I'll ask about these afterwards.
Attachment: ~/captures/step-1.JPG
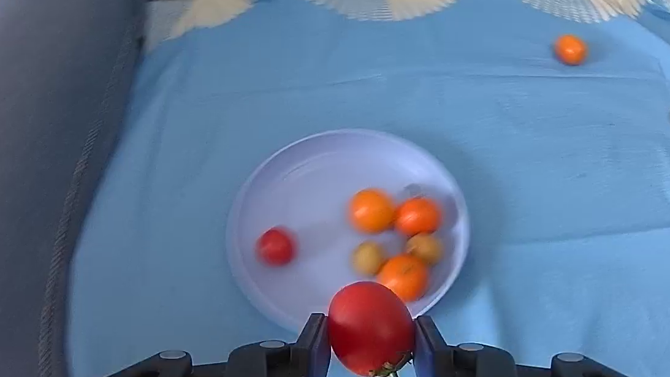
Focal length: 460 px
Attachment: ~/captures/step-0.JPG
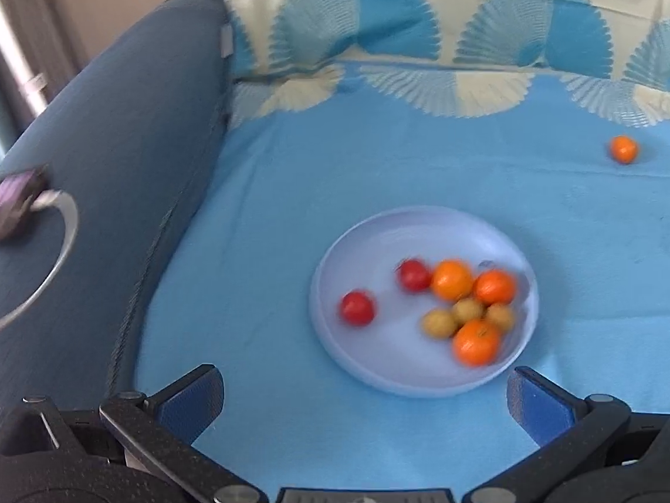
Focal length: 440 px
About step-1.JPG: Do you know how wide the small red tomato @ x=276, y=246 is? roughly 0.036 m
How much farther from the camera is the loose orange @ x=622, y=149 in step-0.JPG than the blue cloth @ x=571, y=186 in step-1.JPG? 0.067 m
